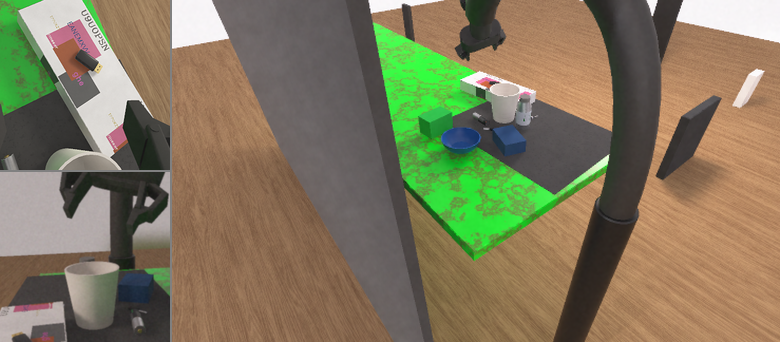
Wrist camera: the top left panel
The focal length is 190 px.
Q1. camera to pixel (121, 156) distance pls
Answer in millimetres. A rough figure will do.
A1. 337

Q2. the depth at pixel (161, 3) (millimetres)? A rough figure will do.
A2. 1432

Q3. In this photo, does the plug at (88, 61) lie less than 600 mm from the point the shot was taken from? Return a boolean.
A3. true

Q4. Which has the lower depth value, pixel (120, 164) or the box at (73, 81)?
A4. box at (73, 81)

